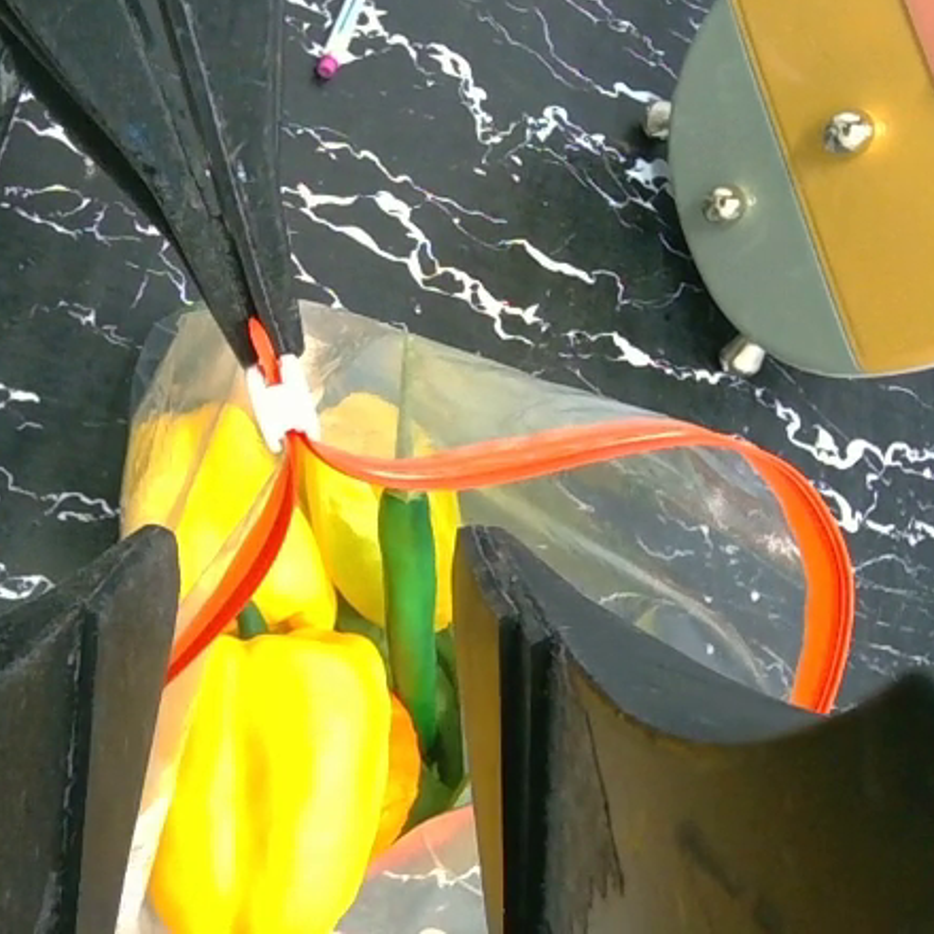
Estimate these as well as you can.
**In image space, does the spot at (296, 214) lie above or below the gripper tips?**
above

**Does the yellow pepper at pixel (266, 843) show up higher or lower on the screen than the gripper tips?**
lower

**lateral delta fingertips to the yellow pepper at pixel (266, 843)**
1.6 cm left

